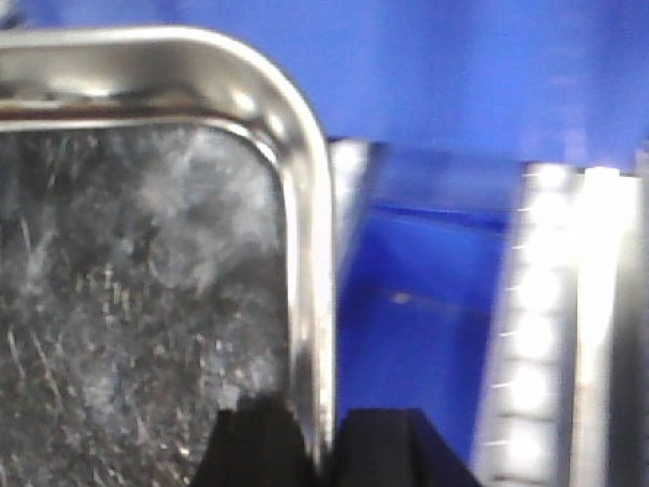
Tell me how far into the scene point column 301, row 62 sits, measured from the camera. Answer in millimeters. Return JSON. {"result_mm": 464}
Tell me how far into the scene the silver tray at column 62, row 345 sits, measured from the camera. Answer in millimeters. Return JSON. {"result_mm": 154}
Tell me how far into the scene point column 331, row 198 sits, measured from the camera. Answer in millimeters. Return JSON. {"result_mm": 156}
Tell me how far into the scene point column 250, row 464 sits, measured from the camera. Answer in millimeters. Return JSON. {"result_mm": 96}
